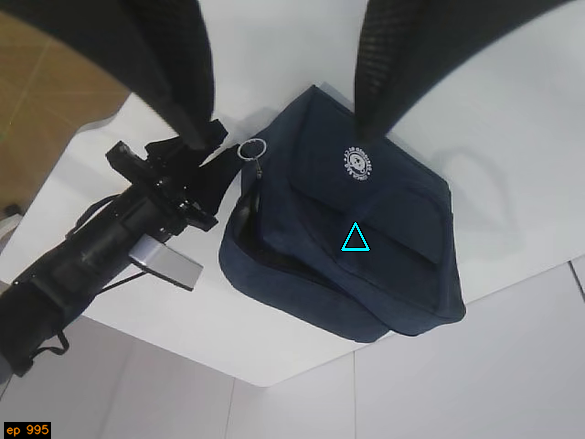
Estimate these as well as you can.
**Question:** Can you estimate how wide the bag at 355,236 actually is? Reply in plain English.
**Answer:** The physical width of the bag at 355,236 comes out to 235 millimetres.

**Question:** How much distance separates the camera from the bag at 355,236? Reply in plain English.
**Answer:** The depth of the bag at 355,236 is 387 millimetres.

